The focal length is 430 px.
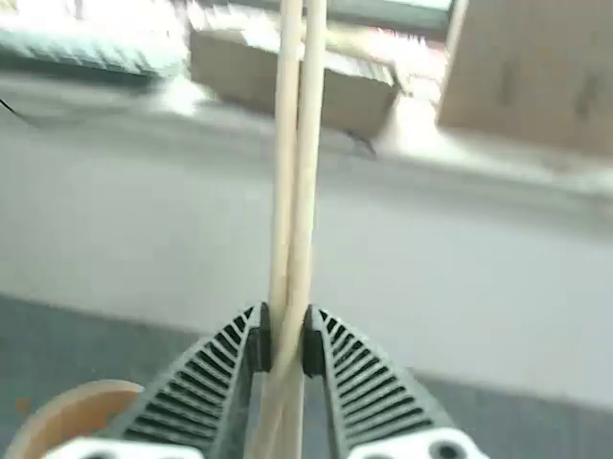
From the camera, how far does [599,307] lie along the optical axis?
1.528 feet

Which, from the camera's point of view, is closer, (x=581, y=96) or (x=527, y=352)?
(x=581, y=96)

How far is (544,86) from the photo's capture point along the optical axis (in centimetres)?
40.7

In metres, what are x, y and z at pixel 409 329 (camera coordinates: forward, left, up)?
(0.509, -0.110, -0.117)

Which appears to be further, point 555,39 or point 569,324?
point 569,324

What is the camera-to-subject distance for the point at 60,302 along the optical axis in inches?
21.48

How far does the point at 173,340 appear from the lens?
51.6 cm

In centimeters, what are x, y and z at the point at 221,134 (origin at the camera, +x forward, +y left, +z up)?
(42.0, 9.2, 9.3)

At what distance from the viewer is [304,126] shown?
11.5 cm

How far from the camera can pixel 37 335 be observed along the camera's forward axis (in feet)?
1.621

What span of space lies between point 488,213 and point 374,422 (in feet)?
1.268

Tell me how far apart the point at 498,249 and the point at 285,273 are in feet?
1.249

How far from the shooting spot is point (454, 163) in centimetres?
40.5

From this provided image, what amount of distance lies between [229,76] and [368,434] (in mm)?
386

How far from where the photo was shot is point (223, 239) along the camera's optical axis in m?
0.485

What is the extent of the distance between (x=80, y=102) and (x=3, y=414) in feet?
1.000

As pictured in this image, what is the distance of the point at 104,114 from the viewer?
16.86 inches

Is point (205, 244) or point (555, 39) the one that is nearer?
point (555, 39)

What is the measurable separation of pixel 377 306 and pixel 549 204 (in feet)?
0.682

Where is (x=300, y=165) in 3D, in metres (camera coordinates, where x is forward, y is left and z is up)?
(0.117, 0.004, 0.017)

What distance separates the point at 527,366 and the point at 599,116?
288 mm
